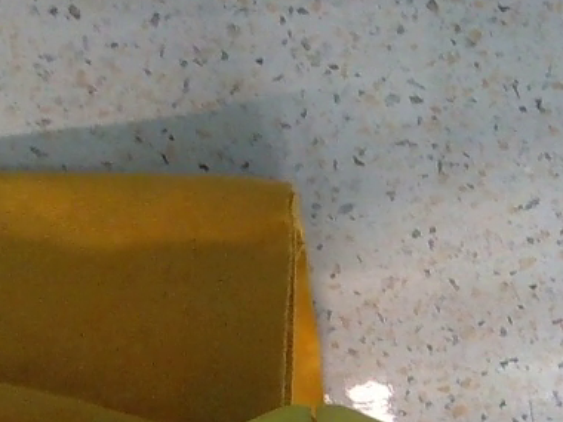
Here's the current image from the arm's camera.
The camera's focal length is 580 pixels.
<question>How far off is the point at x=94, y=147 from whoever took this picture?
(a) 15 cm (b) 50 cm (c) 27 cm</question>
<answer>a</answer>
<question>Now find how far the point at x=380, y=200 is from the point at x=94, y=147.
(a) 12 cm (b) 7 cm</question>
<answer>b</answer>
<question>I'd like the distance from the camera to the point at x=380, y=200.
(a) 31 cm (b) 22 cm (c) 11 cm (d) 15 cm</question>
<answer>d</answer>
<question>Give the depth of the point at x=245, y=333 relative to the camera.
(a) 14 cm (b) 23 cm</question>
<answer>a</answer>
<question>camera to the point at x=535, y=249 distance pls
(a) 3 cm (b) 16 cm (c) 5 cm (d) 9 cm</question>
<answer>b</answer>
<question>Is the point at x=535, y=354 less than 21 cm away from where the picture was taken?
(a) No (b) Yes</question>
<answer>b</answer>
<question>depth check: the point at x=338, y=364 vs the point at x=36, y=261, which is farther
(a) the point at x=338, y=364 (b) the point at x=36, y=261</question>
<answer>a</answer>
